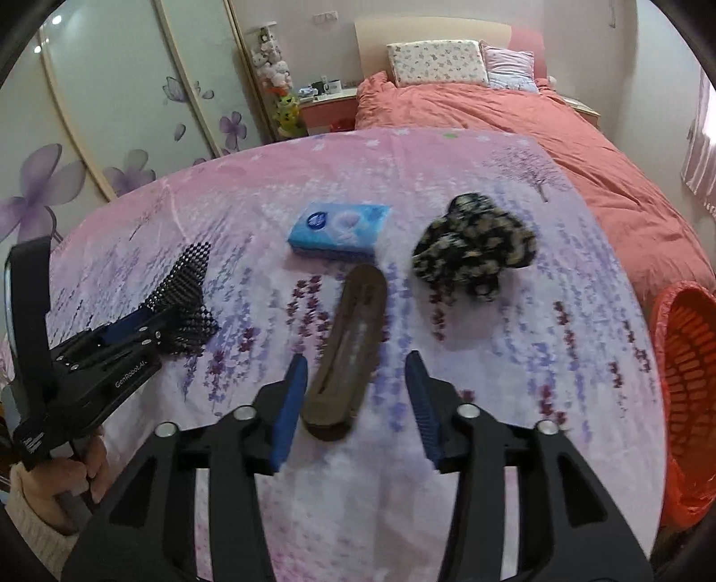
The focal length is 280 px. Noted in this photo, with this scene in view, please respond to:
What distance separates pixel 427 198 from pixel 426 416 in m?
0.205

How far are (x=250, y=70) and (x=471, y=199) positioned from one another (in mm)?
2256

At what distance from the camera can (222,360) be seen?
0.560 feet

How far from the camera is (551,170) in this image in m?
0.251

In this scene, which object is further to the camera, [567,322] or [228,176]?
[228,176]

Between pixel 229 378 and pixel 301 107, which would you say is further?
pixel 301 107

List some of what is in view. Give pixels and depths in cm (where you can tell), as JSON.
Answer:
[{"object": "tissue pack", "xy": [340, 228], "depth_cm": 19.8}, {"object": "brown clip", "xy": [347, 347], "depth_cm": 15.3}, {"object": "orange basket", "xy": [689, 381]}, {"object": "floral bedspread", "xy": [515, 358], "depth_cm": 14.1}, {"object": "checkered cloth", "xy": [184, 287], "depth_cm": 21.2}, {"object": "scrunchie", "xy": [475, 251], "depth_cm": 14.3}]

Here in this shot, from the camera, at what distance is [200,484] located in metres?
0.119

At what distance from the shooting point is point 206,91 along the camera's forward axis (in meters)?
1.118

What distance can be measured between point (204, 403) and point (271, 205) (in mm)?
204

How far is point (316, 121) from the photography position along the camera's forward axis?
165.4cm

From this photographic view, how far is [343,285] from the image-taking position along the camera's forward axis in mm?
184

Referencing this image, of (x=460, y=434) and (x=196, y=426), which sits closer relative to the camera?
(x=460, y=434)

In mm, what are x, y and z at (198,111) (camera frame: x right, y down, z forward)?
(-894, -1007, 1107)

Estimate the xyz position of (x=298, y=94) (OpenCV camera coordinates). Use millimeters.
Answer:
(-443, -1479, 1655)

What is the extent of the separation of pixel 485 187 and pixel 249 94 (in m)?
2.186

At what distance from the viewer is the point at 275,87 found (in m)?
1.548

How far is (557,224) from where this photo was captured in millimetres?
199
